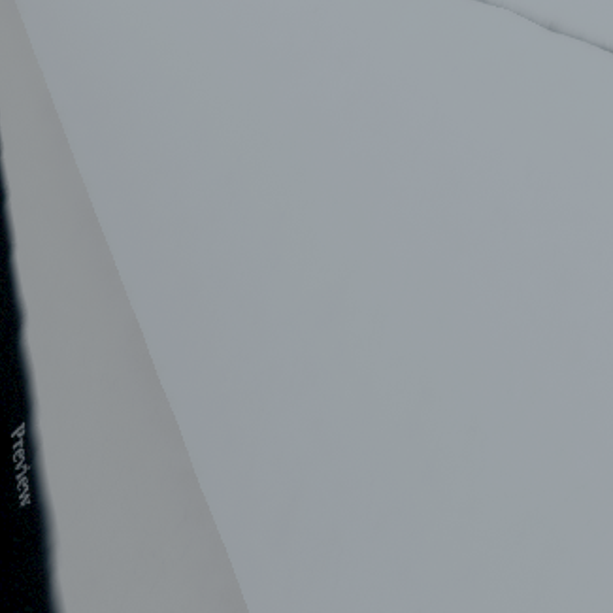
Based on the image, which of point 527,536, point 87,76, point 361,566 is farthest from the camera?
point 87,76

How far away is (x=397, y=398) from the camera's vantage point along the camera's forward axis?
2.34 metres

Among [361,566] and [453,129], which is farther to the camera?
[453,129]

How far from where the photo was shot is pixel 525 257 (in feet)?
7.65

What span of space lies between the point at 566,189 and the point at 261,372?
1.46 m

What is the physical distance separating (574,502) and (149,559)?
7.08 feet

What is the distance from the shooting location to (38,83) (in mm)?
7097

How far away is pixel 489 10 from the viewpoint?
304 cm

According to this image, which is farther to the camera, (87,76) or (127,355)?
(87,76)

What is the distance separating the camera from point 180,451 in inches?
132

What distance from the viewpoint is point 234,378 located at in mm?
2788

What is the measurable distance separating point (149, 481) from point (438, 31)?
2895 mm

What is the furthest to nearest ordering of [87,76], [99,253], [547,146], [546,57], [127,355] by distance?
[87,76]
[99,253]
[127,355]
[546,57]
[547,146]

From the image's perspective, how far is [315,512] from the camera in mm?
2289

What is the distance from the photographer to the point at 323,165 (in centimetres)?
313

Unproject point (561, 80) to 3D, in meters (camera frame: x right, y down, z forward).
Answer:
(1.09, -0.98, 2.62)

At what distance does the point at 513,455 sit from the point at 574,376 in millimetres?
333

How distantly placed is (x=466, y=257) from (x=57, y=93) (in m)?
4.56

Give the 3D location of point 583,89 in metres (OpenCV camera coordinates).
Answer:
(1.15, -0.91, 2.54)

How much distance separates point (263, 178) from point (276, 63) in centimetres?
97

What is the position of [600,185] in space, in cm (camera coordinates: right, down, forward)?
(110, -46, 231)

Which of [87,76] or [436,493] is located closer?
[436,493]

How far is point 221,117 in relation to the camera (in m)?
3.82
